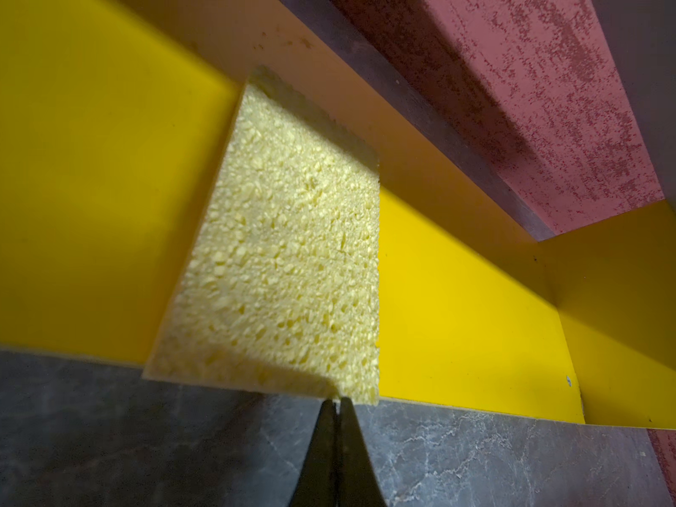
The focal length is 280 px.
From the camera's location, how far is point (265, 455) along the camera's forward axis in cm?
10.2

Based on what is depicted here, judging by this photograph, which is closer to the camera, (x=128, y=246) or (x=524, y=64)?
(x=128, y=246)

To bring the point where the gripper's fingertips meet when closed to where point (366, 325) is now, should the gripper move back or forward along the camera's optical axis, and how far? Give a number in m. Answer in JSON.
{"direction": "forward", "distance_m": 0.018}

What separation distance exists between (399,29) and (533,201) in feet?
1.210

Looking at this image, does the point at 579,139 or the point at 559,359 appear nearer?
the point at 559,359

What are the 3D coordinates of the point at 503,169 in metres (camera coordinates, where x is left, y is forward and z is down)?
(-0.255, 0.437, -0.121)

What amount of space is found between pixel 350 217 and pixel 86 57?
105 mm

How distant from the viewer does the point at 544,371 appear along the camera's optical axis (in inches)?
10.20

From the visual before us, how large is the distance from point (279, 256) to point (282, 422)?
6.1cm

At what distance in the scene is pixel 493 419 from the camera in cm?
20.5

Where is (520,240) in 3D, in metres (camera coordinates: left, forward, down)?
(-0.214, 0.334, -0.014)

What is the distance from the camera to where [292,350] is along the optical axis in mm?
92

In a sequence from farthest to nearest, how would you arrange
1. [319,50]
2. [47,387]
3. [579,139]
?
[579,139] → [319,50] → [47,387]

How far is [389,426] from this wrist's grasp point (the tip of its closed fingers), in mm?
62

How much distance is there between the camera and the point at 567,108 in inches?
13.71

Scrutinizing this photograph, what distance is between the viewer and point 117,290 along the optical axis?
80 mm

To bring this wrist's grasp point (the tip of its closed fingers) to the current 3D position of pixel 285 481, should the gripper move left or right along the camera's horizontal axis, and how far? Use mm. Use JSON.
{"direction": "left", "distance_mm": 19}

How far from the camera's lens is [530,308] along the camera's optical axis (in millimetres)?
283

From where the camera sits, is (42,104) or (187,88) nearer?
(42,104)

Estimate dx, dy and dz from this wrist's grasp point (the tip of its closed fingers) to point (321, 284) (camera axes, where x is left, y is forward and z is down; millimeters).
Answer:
(6, 11, -39)

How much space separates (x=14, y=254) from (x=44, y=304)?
1.3 cm

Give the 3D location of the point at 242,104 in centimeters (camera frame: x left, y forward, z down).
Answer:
(3.9, 11.6, -5.7)

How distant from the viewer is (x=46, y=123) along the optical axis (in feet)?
0.265

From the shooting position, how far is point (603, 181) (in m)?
0.445

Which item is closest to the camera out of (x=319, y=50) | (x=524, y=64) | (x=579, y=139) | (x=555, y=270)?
(x=319, y=50)

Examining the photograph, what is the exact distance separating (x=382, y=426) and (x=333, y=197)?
10.6 centimetres

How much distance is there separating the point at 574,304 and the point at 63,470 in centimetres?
42.8
